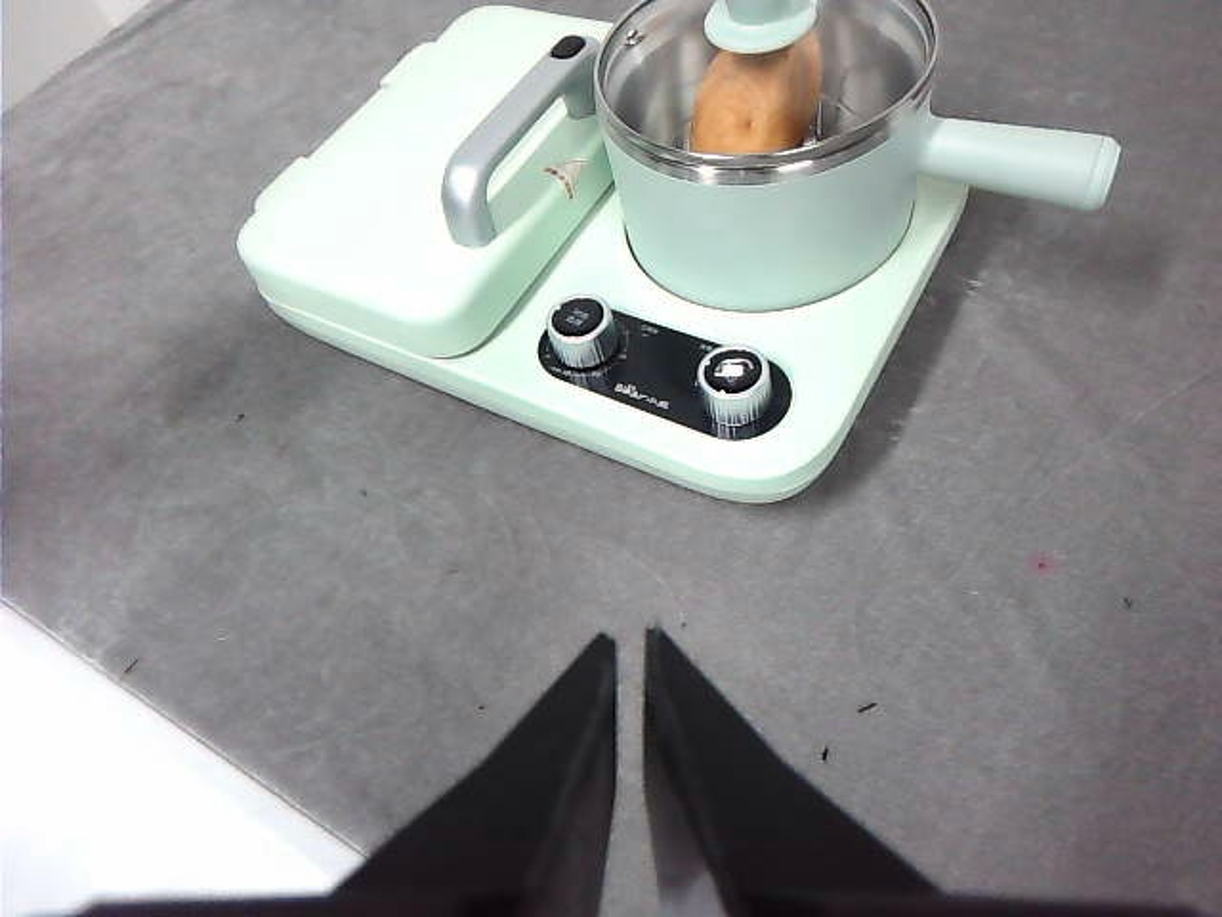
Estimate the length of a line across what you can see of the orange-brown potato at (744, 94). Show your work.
True size ≈ 6.0 cm
Opposite edges: (698, 98), (820, 89)
Apparent size = √((820 − 698)² + (98 − 89)²) = 122 px
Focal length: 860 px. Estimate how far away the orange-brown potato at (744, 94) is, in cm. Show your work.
Depth = focal length × true size ÷ apparent size = 860 × 6.0 ÷ 122 = 42.3 cm
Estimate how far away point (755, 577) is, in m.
0.412
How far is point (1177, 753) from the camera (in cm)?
34.0
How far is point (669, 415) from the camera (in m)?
0.404
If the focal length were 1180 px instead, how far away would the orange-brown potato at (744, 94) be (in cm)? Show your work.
Depth = focal length × true size ÷ apparent size = 1180 × 6.0 ÷ 122 = 58.0 cm
